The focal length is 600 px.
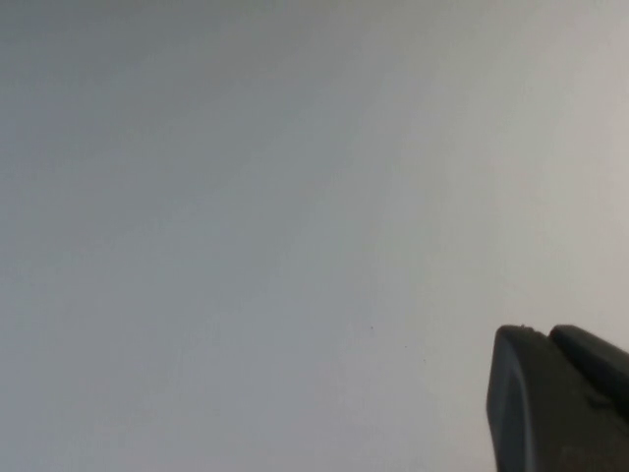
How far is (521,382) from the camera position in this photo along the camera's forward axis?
0.309 feet

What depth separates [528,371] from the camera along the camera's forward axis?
0.095 m

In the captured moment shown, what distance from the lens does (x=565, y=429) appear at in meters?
0.079

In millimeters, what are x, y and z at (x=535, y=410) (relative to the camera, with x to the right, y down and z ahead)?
(31, 24, 84)

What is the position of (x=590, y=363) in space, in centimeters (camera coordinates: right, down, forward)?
(4.5, 2.0, 9.8)

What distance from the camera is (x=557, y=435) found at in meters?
0.078

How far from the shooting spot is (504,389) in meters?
0.106

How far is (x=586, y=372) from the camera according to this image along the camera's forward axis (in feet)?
0.314

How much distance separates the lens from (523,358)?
0.327ft

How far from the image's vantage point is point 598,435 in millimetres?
78

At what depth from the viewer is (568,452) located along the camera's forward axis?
7.3 centimetres
